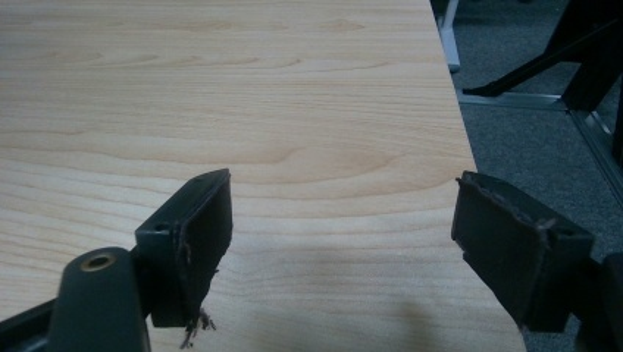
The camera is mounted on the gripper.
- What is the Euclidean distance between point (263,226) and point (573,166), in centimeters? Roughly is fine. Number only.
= 116
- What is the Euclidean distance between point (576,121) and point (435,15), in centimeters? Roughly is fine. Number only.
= 95
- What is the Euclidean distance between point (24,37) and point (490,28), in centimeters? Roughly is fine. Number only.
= 183
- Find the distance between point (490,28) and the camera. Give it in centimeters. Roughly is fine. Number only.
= 158
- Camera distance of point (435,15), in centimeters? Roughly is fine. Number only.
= 171
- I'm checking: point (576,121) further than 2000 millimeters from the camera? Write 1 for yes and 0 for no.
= 0
